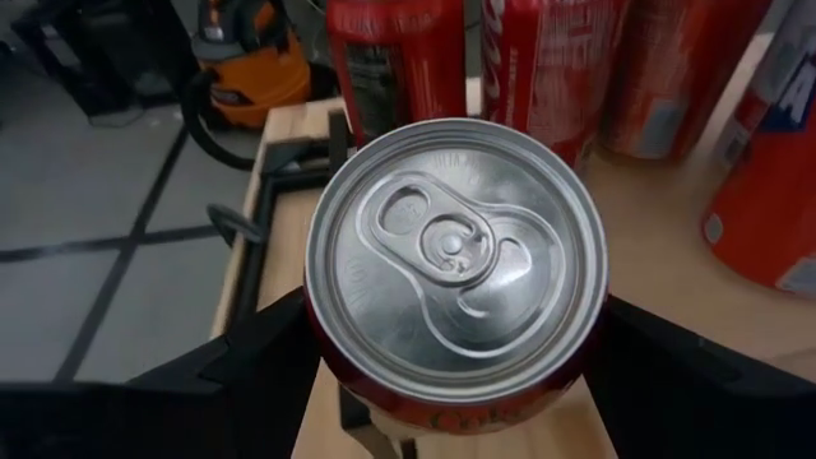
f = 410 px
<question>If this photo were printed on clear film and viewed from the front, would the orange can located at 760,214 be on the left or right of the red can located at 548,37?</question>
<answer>Right</answer>
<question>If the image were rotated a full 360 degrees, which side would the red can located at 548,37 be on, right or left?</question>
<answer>Right</answer>
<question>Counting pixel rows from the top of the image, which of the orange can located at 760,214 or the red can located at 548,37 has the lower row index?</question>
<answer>The red can</answer>
